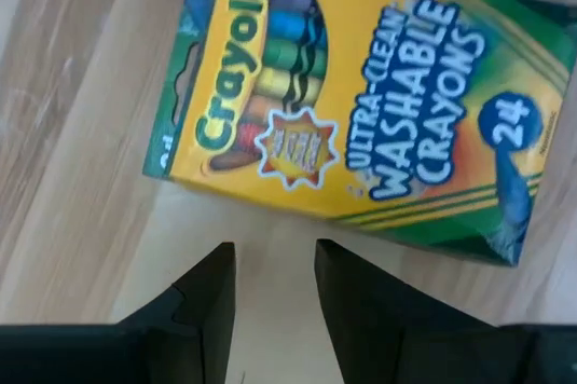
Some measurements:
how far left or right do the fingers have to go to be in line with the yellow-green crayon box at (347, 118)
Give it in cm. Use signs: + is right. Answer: +1.8
